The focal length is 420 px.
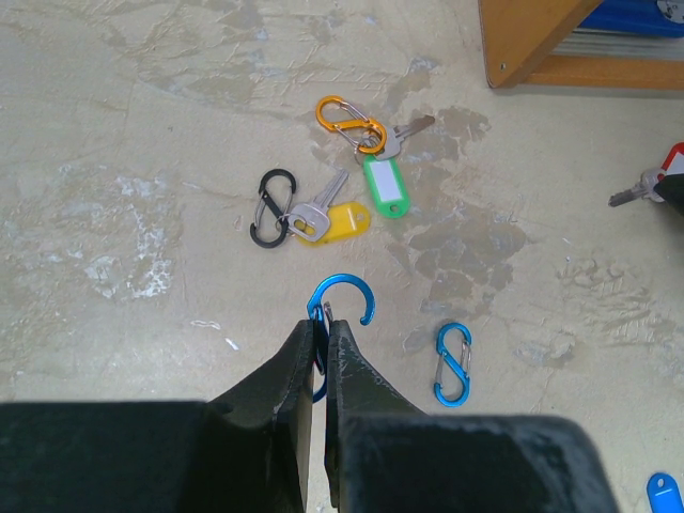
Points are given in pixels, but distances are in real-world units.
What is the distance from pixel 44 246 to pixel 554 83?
0.341 m

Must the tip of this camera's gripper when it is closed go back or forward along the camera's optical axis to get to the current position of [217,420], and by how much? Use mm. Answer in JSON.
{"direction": "back", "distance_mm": 110}

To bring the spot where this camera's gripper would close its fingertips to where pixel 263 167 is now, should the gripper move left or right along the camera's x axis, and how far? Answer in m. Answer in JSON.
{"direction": "left", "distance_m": 0.045}

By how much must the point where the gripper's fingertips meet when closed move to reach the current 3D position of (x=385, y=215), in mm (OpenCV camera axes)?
(32, -53, 112)

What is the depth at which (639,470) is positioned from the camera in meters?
0.275

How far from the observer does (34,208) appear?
0.787 ft

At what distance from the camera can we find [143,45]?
26.2cm

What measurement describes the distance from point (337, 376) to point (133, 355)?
0.629 ft

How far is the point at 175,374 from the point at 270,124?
164 mm

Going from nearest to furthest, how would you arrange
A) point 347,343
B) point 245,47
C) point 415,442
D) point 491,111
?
point 415,442 < point 347,343 < point 245,47 < point 491,111

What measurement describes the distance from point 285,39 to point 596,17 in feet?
0.729

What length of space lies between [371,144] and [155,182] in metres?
0.137

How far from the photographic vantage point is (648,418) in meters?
0.281

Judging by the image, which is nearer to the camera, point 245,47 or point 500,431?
point 500,431

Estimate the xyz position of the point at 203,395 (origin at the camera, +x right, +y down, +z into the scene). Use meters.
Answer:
(-0.084, 0.079, 0.241)

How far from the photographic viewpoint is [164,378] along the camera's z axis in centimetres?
23.9

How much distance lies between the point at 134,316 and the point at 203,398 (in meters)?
0.062

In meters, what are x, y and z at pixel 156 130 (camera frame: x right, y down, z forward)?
(-0.118, -0.080, 0.256)

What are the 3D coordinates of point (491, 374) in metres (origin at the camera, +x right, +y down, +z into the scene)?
(0.093, 0.074, 0.269)

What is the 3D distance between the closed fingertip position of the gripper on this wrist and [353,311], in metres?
0.113

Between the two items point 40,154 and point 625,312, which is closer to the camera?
point 40,154

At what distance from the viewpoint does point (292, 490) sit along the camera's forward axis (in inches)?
2.65

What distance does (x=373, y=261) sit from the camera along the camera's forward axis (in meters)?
0.266

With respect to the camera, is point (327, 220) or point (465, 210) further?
point (465, 210)

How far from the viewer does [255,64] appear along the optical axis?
27.1 cm

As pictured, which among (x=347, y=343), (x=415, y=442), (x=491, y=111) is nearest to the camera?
(x=415, y=442)

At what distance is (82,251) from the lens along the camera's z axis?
241 mm
